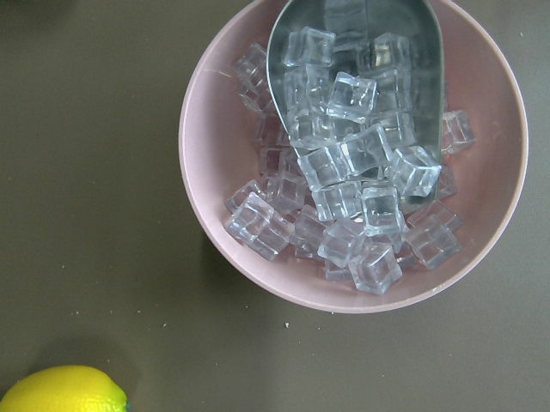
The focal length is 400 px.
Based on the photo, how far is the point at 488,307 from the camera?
12.59 inches

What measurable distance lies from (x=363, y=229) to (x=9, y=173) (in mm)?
304

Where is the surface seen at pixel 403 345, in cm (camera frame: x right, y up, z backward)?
(10.3, -11.4, -32.0)

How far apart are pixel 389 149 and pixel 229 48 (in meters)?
0.119

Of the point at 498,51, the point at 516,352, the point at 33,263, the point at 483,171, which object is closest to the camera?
the point at 498,51

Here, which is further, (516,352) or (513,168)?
(516,352)

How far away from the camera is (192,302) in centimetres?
32.9

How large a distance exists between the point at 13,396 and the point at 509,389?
37.1cm

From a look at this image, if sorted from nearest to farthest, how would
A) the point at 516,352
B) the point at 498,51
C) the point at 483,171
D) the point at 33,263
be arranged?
the point at 498,51 → the point at 483,171 → the point at 516,352 → the point at 33,263

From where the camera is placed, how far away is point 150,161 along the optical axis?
33.9cm

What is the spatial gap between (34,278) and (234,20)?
10.54 inches

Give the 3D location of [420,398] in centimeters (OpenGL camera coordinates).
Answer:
(11.5, -15.5, -31.6)

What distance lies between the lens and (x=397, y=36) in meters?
0.239

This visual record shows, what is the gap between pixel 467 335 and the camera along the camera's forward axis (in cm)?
31.9

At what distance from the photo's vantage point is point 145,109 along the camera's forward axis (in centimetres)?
34.3

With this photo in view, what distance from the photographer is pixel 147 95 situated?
13.53 inches

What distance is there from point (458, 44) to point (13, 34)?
368 mm

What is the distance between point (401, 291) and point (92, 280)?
24.9cm

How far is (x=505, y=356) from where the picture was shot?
1.037 ft

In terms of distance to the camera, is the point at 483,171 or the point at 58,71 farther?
the point at 58,71

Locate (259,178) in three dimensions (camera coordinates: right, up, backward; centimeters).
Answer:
(-1.3, 2.0, -31.5)

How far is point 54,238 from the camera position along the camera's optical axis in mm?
338
